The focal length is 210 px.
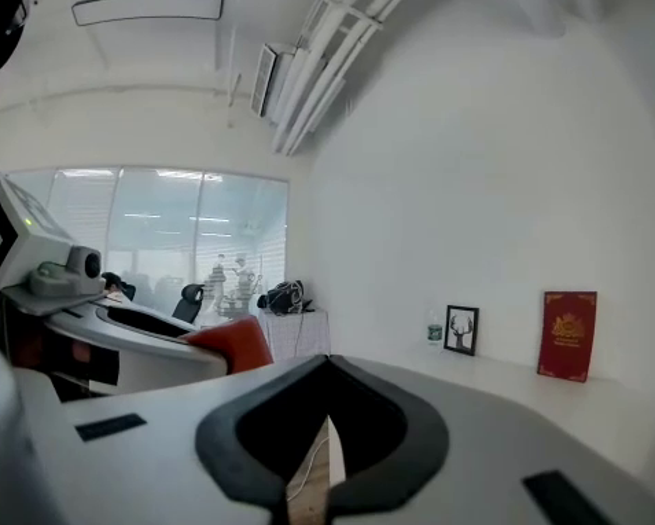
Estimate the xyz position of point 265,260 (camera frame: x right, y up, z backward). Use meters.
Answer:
(-0.753, 0.023, -2.476)

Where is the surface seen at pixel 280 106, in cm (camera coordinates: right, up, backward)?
(-49.2, 160.9, -181.4)

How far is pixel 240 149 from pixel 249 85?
33.57 inches

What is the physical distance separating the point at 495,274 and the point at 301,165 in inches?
102.15

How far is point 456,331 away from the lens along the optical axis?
795 mm

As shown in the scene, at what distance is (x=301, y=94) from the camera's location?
5.168ft

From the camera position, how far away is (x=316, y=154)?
97.56 inches

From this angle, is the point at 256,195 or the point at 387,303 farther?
the point at 256,195

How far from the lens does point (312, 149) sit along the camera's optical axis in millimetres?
2684

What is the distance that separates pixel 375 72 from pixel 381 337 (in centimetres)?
208.4

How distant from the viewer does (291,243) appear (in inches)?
100.24

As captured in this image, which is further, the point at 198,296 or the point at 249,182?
the point at 249,182

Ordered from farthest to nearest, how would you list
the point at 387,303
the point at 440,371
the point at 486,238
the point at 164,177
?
the point at 164,177
the point at 387,303
the point at 486,238
the point at 440,371

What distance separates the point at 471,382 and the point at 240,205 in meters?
2.62

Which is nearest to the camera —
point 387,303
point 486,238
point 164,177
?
point 486,238

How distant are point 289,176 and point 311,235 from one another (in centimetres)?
85.8

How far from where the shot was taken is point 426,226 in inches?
38.97

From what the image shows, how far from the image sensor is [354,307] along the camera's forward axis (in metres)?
1.57

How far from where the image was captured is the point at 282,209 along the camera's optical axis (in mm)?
2568

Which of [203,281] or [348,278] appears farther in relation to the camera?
[203,281]

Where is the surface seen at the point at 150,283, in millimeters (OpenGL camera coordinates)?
(-1986, -251, -1928)

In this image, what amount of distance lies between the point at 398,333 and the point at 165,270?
2420 millimetres

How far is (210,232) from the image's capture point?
7.310 feet
